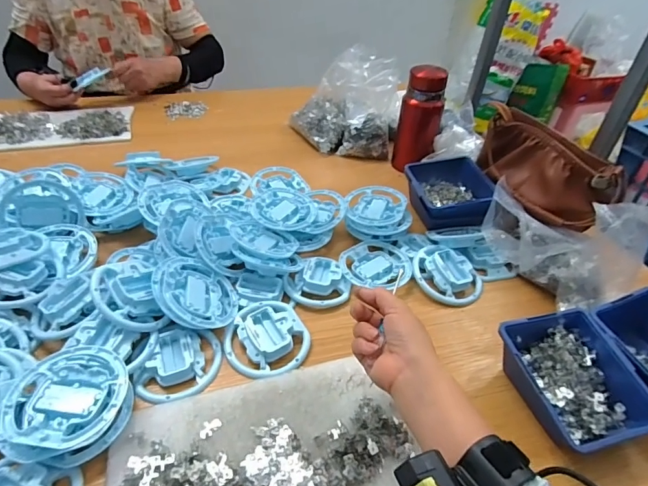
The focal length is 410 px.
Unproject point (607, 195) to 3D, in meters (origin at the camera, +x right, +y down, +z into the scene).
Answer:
(0.402, -0.068, 0.586)

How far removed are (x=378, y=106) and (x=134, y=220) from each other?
55.0 cm

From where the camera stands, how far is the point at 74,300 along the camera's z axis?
49.4 centimetres

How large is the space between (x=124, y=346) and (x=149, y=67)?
0.81 metres

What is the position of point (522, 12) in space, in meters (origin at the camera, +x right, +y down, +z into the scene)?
(0.791, -0.923, 1.619)

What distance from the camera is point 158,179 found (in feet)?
2.46

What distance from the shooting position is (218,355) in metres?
0.50

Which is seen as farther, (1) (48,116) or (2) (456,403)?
(1) (48,116)

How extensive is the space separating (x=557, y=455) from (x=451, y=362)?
0.14 meters

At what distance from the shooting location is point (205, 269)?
1.810 ft

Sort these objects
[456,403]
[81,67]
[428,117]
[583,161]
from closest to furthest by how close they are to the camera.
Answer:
1. [456,403]
2. [583,161]
3. [428,117]
4. [81,67]

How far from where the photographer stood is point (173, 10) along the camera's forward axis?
1.11 metres

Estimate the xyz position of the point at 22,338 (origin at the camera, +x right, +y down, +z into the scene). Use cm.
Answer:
(-34.8, 11.0, 47.7)

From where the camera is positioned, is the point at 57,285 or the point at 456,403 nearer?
the point at 456,403

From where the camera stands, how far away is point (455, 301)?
57.7 centimetres

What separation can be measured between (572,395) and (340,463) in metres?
0.25

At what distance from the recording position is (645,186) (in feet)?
2.72

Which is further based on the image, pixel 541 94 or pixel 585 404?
pixel 541 94

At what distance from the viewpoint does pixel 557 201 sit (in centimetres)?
62.8

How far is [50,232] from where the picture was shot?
0.59 meters

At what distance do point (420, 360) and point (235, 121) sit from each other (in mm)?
835

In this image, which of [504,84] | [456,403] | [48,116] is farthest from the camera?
[504,84]

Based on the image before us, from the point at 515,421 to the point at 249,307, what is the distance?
0.33 meters
